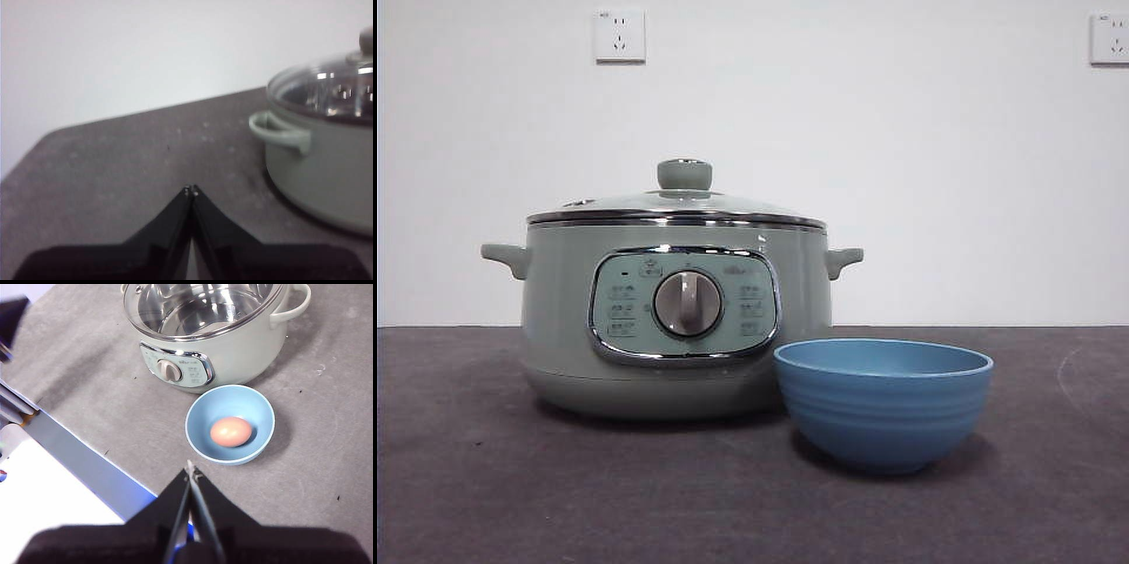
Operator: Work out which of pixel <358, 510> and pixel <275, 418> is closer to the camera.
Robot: pixel <358, 510>
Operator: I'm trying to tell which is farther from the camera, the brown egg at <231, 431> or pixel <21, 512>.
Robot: pixel <21, 512>
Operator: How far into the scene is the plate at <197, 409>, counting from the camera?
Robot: 38.2 centimeters
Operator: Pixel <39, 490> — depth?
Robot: 44.3 centimeters
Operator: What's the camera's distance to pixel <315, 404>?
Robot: 39.4 centimeters
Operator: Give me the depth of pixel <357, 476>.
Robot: 33.2 centimeters
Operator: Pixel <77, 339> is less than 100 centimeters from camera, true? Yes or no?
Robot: yes
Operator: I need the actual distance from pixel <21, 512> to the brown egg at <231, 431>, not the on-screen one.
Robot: 36.5 centimeters
